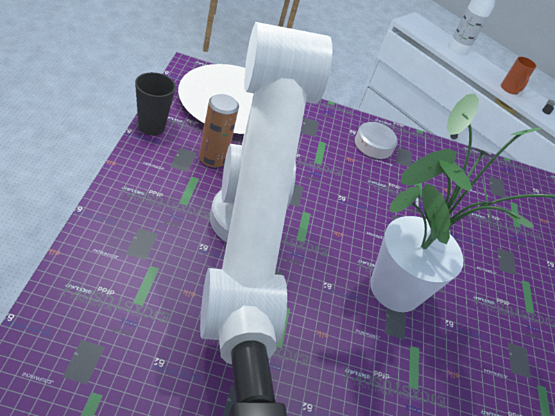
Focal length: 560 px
<question>Which is the closer of the two, the spot at pixel (68,162) or the cup @ (152,105)?
[1] the cup @ (152,105)
[2] the spot at pixel (68,162)</question>
<answer>[1] the cup @ (152,105)</answer>
<question>Which of the two, the spot at pixel (251,318) or the can @ (218,130), is further from the camera?
[1] the can @ (218,130)
[2] the spot at pixel (251,318)</question>
<answer>[1] the can @ (218,130)</answer>
<question>is the spot at pixel (25,56) nearer to camera compared to the spot at pixel (415,295)
[1] Yes
[2] No</question>
<answer>[2] No</answer>
<question>Estimate the distance between the camera and the spot at pixel (374,340).
[1] 85.8 cm
[2] 49.0 cm
[3] 28.0 cm</question>
<answer>[1] 85.8 cm</answer>
<question>Distance of the spot at pixel (229,202) from camera < 40 cm?
[1] Yes
[2] No</question>
<answer>[2] No</answer>
<question>Could you check if the spot at pixel (198,281) is closer to the camera than 170 cm?
[1] No
[2] Yes</question>
<answer>[2] Yes</answer>
